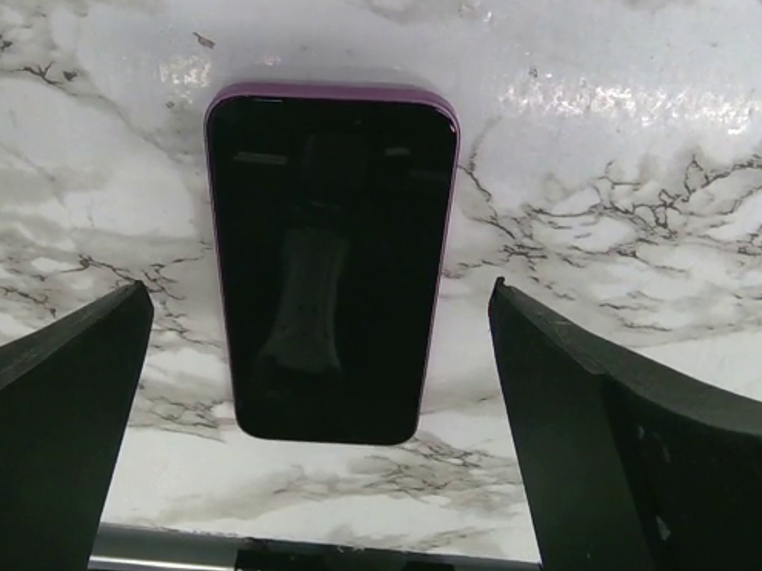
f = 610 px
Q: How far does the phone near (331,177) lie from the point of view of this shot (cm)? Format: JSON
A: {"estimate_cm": 17.5}
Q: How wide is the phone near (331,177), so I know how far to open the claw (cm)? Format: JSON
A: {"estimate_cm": 7.0}
